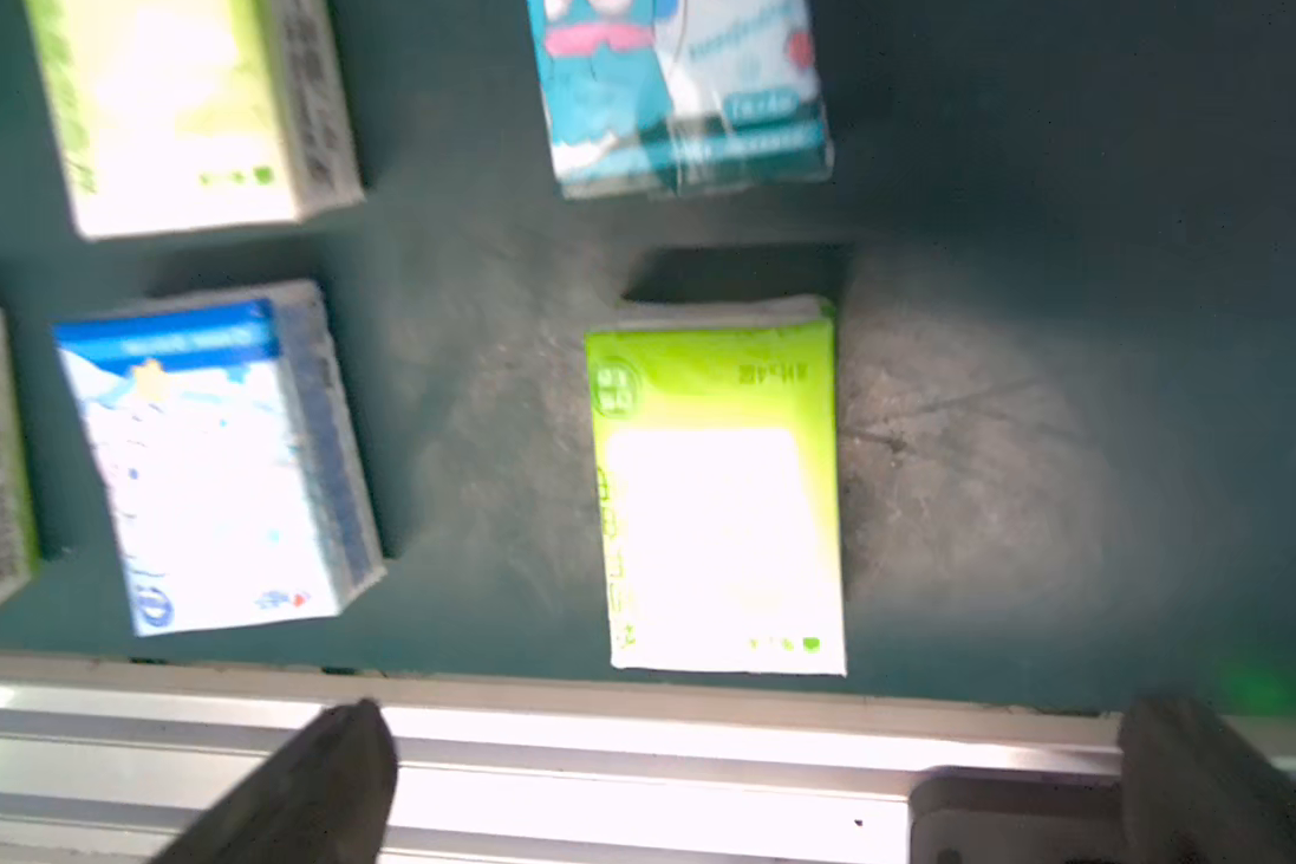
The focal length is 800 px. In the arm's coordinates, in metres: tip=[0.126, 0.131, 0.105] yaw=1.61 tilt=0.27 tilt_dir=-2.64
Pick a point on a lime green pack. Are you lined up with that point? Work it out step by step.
Lime green pack: at (720, 495)
Where the gripper would land: (787, 496)
Offset right in the image ~ -0.014 m
Offset up in the image ~ 0.000 m
Image right, in the arm's axes = (cos(yaw), sin(yaw)) = (cos(1.61), sin(1.61)) = (-0.039, 0.999)
Image up, in the arm's axes = (-sin(yaw), cos(yaw)) = (-0.999, -0.039)
Move = offset right * image right + offset up * image up = -0.014 * (-0.039, 0.999) + 0.000 * (-0.999, -0.039) = (0.001, -0.014) m
New position = tip + move = (0.126, 0.131) + (0.001, -0.014) = (0.127, 0.117) m
Length of the move = sqrt(0.001**2 + (-0.014)**2) = 0.014 m
Lined up (within 0.02 m)? 0.014 < 0.02, so yes
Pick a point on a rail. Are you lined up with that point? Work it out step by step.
Rail: at (588, 778)
Where the gripper would land: (787, 496)
Offset right in the image ~ -0.055 m
Offset up in the image ~ -0.094 m
Image right, in the arm's axes = (cos(yaw), sin(yaw)) = (cos(1.61), sin(1.61)) = (-0.039, 0.999)
Image up, in the arm's axes = (-sin(yaw), cos(yaw)) = (-0.999, -0.039)
Move = offset right * image right + offset up * image up = -0.055 * (-0.039, 0.999) + (-0.094) * (-0.999, -0.039) = (0.096, -0.051) m
New position = tip + move = (0.126, 0.131) + (0.096, -0.051) = (0.222, 0.080) m
Length of the move = sqrt(0.096**2 + (-0.051)**2) = 0.109 m
Lined up (within 0.02 m)? 0.109 >= 0.02, so no
